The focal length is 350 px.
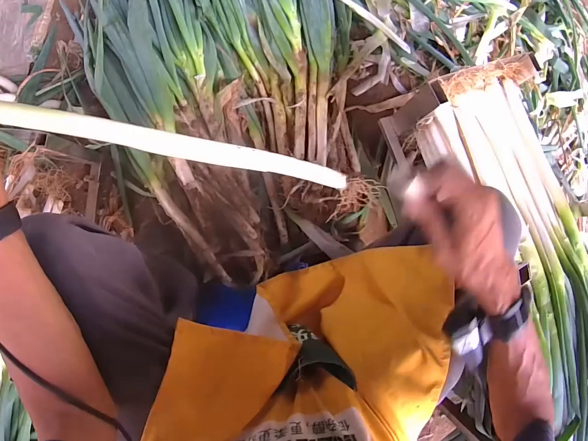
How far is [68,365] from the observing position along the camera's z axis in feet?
0.733

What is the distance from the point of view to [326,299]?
0.529 metres

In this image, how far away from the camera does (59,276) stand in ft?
0.852

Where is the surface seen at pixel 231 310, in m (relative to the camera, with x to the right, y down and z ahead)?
(-0.119, 0.179, 0.668)

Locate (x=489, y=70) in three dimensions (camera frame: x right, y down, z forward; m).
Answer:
(0.367, -0.247, 0.515)

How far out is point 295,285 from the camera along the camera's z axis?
0.542 meters

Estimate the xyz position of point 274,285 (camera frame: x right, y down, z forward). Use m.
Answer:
(-0.027, 0.096, 0.515)

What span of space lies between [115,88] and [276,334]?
588 millimetres

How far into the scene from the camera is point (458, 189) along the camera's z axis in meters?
0.270

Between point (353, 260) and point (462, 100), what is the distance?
338mm

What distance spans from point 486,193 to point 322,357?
0.263m

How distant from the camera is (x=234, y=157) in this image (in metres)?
0.311

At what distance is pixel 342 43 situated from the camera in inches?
30.19

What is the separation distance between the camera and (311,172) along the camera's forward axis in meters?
0.364

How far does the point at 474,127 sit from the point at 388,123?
0.173m

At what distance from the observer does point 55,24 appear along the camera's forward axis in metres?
0.700
